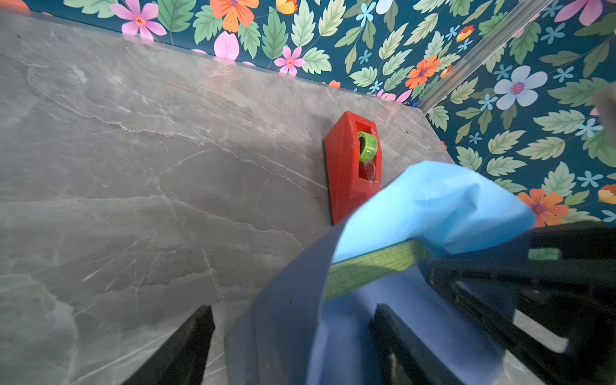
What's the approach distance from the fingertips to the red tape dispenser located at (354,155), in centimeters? 21.6 centimeters.
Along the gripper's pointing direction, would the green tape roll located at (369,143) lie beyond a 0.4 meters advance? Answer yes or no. No.
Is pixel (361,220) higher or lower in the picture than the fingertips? Higher.
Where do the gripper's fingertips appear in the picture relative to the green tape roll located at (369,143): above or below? Below.
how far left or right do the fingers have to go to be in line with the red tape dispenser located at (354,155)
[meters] 0.081 meters right.
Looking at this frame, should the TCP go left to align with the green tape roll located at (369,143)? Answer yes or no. No.
